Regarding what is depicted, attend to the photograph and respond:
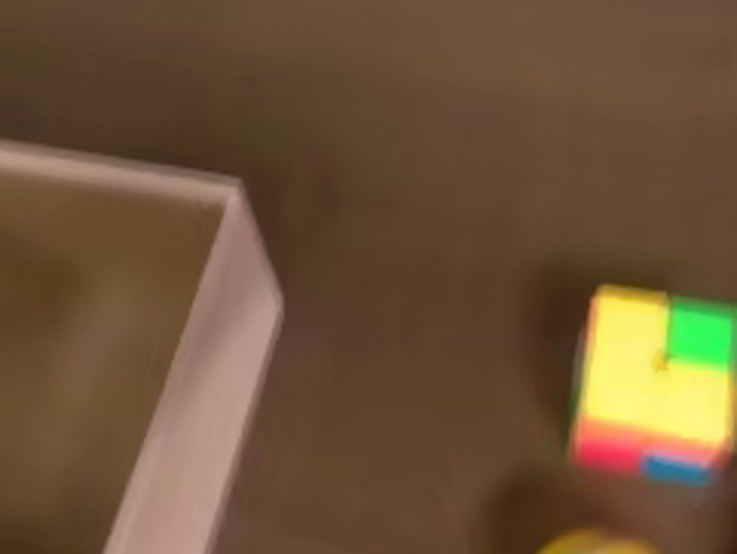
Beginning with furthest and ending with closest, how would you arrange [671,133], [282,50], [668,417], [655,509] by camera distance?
[282,50]
[671,133]
[655,509]
[668,417]

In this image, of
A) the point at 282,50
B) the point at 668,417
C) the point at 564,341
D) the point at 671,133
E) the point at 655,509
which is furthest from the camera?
the point at 282,50

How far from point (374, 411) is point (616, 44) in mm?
224

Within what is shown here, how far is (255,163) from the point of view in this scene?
0.49 m

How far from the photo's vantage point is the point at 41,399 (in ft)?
1.44

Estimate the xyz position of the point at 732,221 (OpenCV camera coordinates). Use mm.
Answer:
(155, -25, 453)

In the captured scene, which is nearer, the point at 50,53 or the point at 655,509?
the point at 655,509

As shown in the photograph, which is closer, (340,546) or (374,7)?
(340,546)

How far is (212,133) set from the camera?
19.67 inches

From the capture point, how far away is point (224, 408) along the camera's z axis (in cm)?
38.8

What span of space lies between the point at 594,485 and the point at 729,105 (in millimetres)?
195

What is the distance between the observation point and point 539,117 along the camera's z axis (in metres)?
0.49

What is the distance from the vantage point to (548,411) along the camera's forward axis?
420mm

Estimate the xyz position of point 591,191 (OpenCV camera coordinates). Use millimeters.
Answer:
(99, -40, 465)

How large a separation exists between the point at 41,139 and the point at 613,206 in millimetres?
288

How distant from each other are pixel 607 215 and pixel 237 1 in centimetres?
23.2

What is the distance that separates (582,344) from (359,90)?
0.17 metres

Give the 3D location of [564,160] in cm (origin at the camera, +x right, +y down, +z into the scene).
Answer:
(8.9, -5.5, 47.5)

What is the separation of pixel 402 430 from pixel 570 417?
67 mm

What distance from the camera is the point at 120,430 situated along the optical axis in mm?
428

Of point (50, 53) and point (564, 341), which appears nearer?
point (564, 341)

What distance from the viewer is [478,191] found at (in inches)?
18.51

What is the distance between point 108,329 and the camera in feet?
1.48
